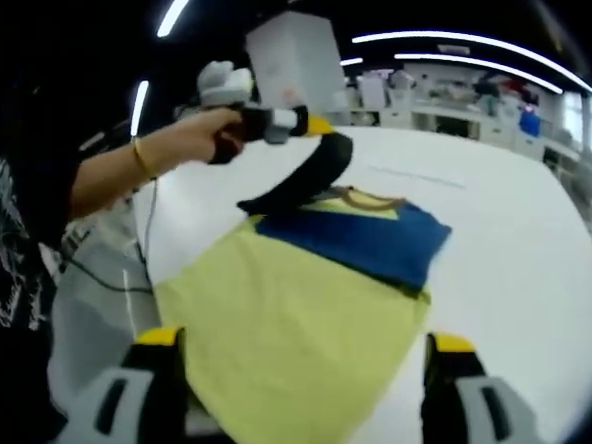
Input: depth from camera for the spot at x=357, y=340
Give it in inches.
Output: The camera is 7.1 inches from the spot at x=357, y=340.
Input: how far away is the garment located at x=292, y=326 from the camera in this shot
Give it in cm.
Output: It's roughly 21.3 centimetres from the lens.
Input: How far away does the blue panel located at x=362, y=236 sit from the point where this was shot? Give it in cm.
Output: 30.6 centimetres from the camera.
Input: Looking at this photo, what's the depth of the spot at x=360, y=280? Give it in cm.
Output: Close to 24.0 centimetres.
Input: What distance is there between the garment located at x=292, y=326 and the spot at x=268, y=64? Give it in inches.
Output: Best guess: 136.8 inches.
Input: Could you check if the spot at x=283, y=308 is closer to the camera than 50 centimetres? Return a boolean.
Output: True
